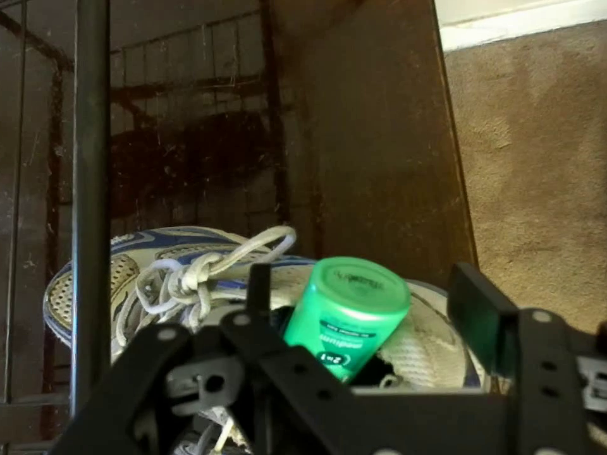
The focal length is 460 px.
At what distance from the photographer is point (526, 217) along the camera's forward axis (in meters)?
1.05

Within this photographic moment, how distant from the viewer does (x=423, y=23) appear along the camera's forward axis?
0.32 meters

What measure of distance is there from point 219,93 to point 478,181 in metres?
0.87

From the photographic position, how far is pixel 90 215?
0.19 metres

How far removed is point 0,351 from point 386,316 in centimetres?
34.6

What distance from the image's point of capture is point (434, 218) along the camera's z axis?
11.65 inches

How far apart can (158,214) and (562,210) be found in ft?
3.15

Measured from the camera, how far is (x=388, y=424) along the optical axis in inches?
3.13

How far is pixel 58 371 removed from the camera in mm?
347

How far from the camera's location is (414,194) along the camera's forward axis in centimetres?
30.2

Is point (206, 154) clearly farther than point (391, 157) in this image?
Yes

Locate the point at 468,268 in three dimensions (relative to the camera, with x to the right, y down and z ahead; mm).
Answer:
(55, 14, 157)

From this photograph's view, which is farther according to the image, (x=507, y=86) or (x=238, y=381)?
(x=507, y=86)

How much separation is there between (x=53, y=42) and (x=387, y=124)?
32.1 cm

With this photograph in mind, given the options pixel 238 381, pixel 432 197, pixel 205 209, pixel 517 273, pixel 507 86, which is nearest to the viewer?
pixel 238 381

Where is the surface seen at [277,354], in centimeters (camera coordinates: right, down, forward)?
(-0.6, 2.7, 9.8)

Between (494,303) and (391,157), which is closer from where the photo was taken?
(494,303)

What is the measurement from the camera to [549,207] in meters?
1.04

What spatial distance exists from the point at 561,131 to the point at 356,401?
3.814 ft

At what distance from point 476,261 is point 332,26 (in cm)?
19.6

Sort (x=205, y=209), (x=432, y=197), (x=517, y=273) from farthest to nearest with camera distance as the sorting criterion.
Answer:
(x=517, y=273) → (x=205, y=209) → (x=432, y=197)

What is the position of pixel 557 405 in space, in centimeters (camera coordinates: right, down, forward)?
(4.4, 3.1, 8.4)

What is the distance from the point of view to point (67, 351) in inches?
13.73
